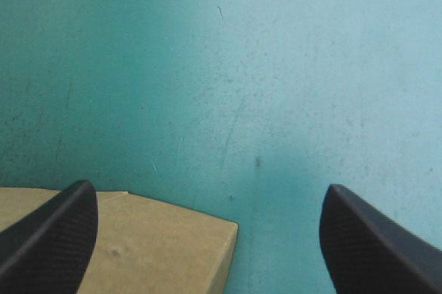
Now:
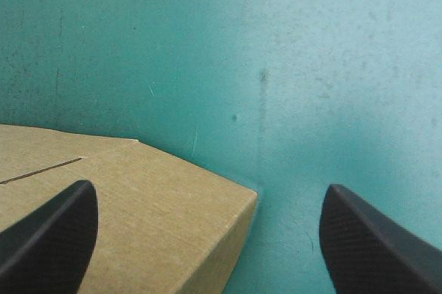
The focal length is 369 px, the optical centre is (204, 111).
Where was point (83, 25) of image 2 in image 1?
[91, 100]
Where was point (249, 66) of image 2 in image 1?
[247, 153]
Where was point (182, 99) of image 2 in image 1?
[183, 177]
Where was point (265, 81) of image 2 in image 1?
[260, 168]
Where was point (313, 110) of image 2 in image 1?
[301, 196]
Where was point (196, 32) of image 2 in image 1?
[200, 118]
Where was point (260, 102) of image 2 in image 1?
[255, 186]
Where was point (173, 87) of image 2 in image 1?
[175, 165]
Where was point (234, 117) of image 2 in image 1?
[231, 197]
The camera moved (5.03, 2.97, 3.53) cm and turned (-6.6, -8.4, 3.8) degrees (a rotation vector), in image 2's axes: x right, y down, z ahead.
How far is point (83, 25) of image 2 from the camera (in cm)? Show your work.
In image 1: (91, 100)
Lens distortion: small
Without the rotation = (91, 100) rotated by (6.6, 8.4, -3.8) degrees = (145, 64)
Shift in x = 145 - 83 = 62 px
Pixels from centre = 145 - 204 = -59 px
Depth = (focal length * move right - pixels from centre * move ahead) / shift = (369 * 5.03 - (-59) * 3.53) / 62 = (1856.07 - (-208.27)) / 62 = 2064.34 / 62 = 33.3 cm
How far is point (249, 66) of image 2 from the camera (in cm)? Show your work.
In image 1: (247, 153)
Lens distortion: small
Without the rotation = (247, 153) rotated by (6.6, 8.4, -3.8) degrees = (304, 106)
Shift in x = 304 - 249 = 55 px
Pixels from centre = 304 - 204 = 100 px
Depth = (focal length * move right - pixels from centre * move ahead) / shift = (369 * 5.03 - 100 * 3.53) / 55 = (1856.07 - 353) / 55 = 1503.07 / 55 = 27.3 cm
